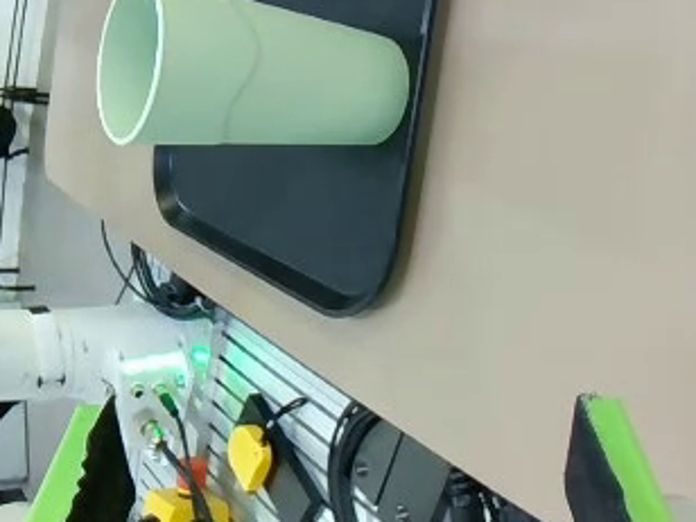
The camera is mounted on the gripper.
[request] Which has the larger depth value, pixel (32, 238) or pixel (554, 251)?
[A] pixel (32, 238)
[B] pixel (554, 251)
[reply] A
[request] Say whether pixel (100, 459) sits closer to the lens than pixel (5, 190) does.
[A] No
[B] Yes
[reply] B
[request] For pixel (629, 100) and pixel (105, 265), whose distance to the camera is larger?
[A] pixel (629, 100)
[B] pixel (105, 265)
[reply] B
[request] What's the as-the-crow-flies distance from pixel (5, 190) to pixel (554, 251)?
[A] 317.1 in
[B] 601.1 in
[C] 167.3 in
[D] 88.2 in
[reply] C
